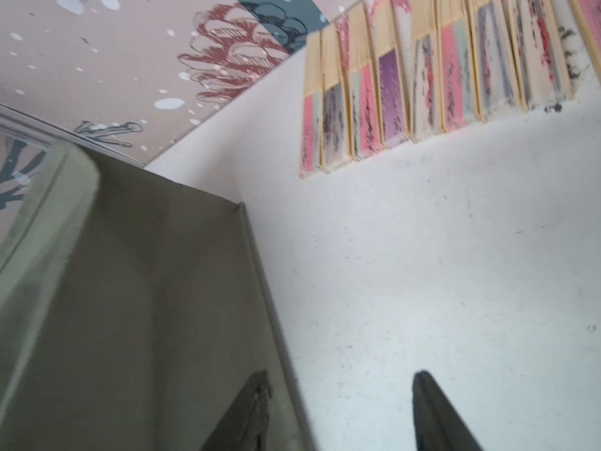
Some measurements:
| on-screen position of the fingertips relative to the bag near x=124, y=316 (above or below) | below |
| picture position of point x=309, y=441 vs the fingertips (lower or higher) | lower |
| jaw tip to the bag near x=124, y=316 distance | 0.250 m |
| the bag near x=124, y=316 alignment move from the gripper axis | left 0.175 m / down 0.113 m |
